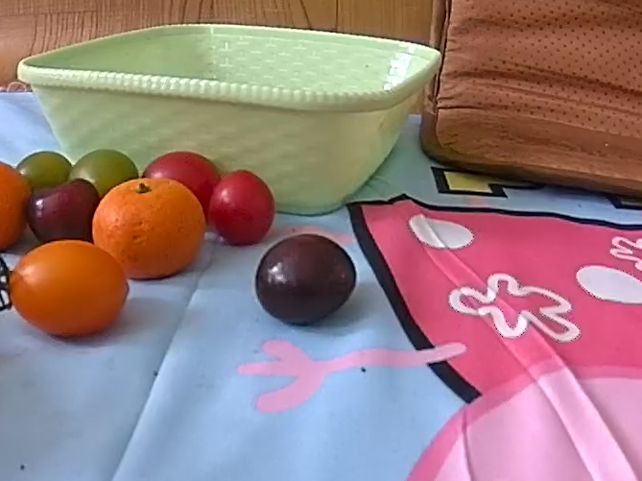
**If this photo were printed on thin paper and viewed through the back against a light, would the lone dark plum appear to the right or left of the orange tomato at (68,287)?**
Left.

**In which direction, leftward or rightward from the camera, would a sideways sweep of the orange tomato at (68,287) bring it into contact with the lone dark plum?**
Rightward.

